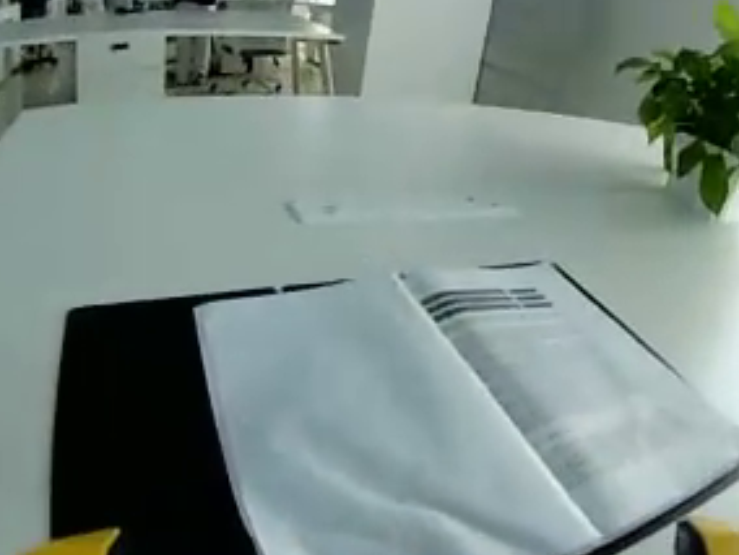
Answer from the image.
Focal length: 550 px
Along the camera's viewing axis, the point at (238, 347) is 0.40 m out.
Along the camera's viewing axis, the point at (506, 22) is 3.54 m out.
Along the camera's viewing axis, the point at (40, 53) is 4.05 m out.
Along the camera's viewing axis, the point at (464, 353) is 0.41 m out.
